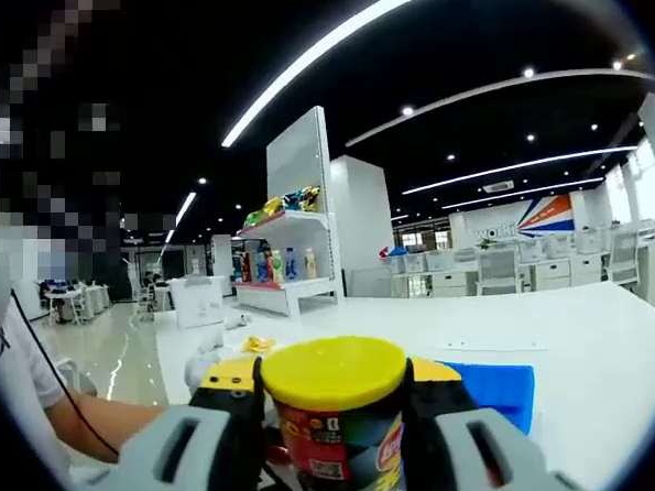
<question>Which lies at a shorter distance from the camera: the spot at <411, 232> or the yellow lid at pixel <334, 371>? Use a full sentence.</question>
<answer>Of the spot at <411, 232> and the yellow lid at pixel <334, 371>, nearest the camera position is the yellow lid at pixel <334, 371>.</answer>
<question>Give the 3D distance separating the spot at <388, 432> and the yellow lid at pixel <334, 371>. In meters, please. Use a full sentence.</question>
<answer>The direct distance between the spot at <388, 432> and the yellow lid at pixel <334, 371> works out to 0.038 m.</answer>
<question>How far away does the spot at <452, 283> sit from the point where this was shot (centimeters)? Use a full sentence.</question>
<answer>The spot at <452, 283> has a depth from the camera of 218.3 cm.</answer>
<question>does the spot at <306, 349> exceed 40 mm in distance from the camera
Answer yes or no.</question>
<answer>Yes</answer>
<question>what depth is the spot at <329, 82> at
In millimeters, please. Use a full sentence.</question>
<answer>The spot at <329, 82> lies at roughly 2129 mm from the camera.</answer>
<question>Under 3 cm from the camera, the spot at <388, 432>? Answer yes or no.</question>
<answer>No</answer>
